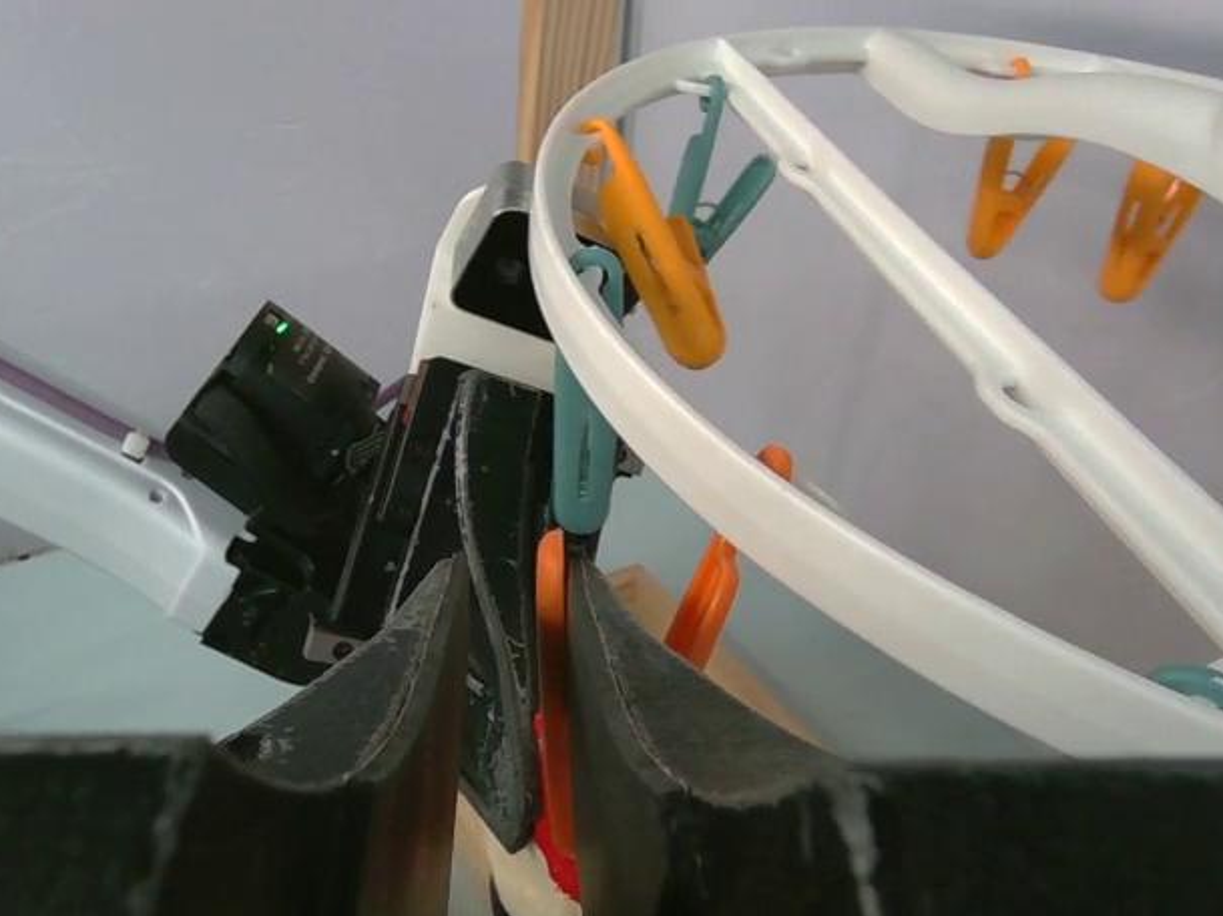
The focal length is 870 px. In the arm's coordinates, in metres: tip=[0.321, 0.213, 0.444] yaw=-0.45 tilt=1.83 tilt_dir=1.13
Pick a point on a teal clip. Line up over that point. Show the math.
Teal clip: at (583, 436)
Where the gripper would land: (510, 796)
Gap right in the picture: about 0.018 m
Gap up in the picture: about 0.082 m
Picture right, in the arm's axes = (cos(yaw), sin(yaw)) = (cos(-0.45), sin(-0.45)) = (0.900, -0.435)
Picture up, in the arm's axes = (-sin(yaw), cos(yaw)) = (0.435, 0.900)
Move = gap right * picture right + gap up * picture up = 0.018 * (0.900, -0.435) + 0.082 * (0.435, 0.900) = (0.052, 0.066) m
Target = tip + move = (0.321, 0.213) + (0.052, 0.066) = (0.373, 0.279) m
Length of the move = sqrt(0.052^2 + 0.066^2) = 0.084 m
Lined up to begin with (within 0.02 m)? 0.084 >= 0.02, so no
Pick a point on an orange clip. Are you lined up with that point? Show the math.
Orange clip: at (655, 242)
Where the gripper would land: (510, 796)
Gap right in the picture: about 0.038 m
Gap up in the picture: about 0.121 m
Picture right, in the arm's axes = (cos(yaw), sin(yaw)) = (cos(-0.45), sin(-0.45)) = (0.900, -0.435)
Picture up, in the arm's axes = (-sin(yaw), cos(yaw)) = (0.435, 0.900)
Move = gap right * picture right + gap up * picture up = 0.038 * (0.900, -0.435) + 0.121 * (0.435, 0.900) = (0.087, 0.092) m
Target = tip + move = (0.321, 0.213) + (0.087, 0.092) = (0.408, 0.305) m
Length of the move = sqrt(0.087^2 + 0.092^2) = 0.127 m
Lined up (within 0.02 m)? 0.127 >= 0.02, so no
